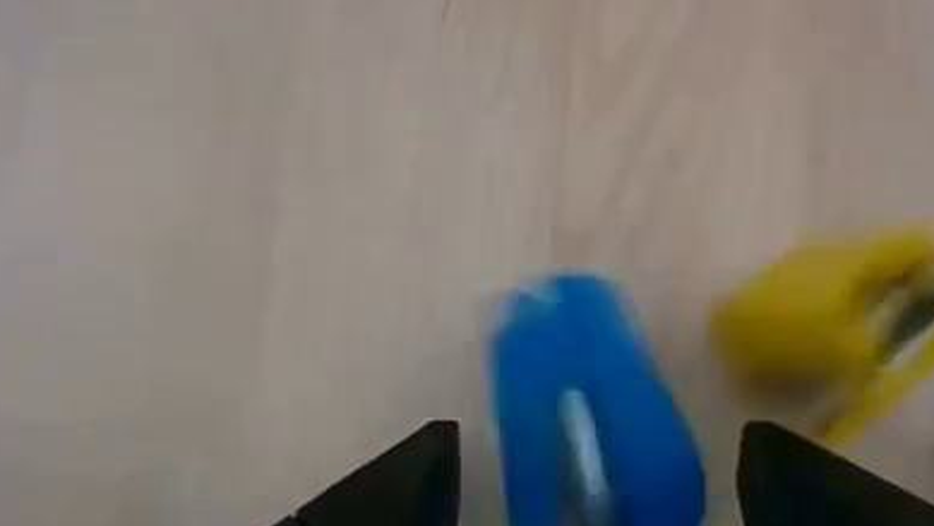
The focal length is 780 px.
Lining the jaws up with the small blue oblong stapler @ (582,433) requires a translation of 0.002 m left and 0.005 m up.
